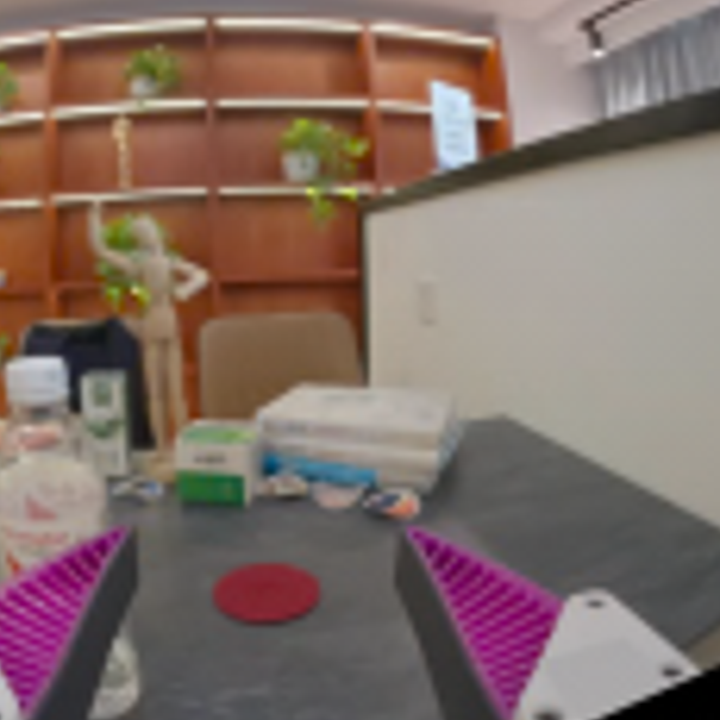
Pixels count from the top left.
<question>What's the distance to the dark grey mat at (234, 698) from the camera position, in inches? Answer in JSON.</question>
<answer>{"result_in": 11.6}</answer>
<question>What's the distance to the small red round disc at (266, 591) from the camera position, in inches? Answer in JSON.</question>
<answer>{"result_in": 16.6}</answer>
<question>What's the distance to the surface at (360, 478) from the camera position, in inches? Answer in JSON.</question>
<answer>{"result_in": 25.0}</answer>
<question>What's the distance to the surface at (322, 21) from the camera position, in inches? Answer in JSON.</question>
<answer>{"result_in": 93.0}</answer>
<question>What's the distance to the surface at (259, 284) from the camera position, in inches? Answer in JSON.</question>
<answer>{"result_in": 104.8}</answer>
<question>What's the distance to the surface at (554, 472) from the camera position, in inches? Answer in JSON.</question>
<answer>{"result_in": 25.9}</answer>
